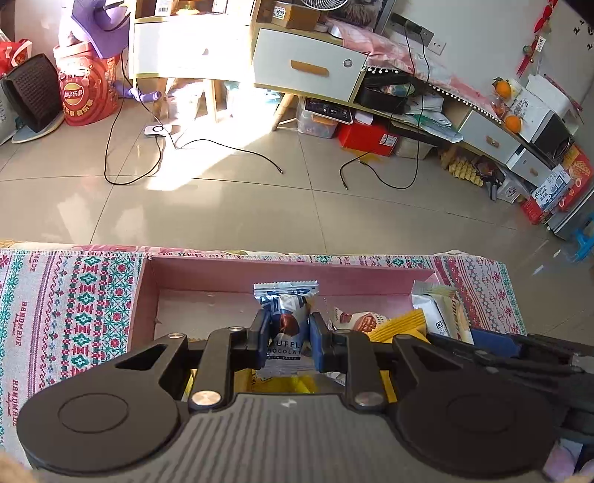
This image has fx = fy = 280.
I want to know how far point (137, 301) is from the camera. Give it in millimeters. roughly 155 mm
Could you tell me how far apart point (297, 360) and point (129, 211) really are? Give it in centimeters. roughly 66.2 cm
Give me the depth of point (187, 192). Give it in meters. roughly 0.714 m
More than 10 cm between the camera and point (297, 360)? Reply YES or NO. YES
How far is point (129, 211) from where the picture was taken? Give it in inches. roughly 24.7 in
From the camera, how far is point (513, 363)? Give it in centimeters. roughly 9.6 cm
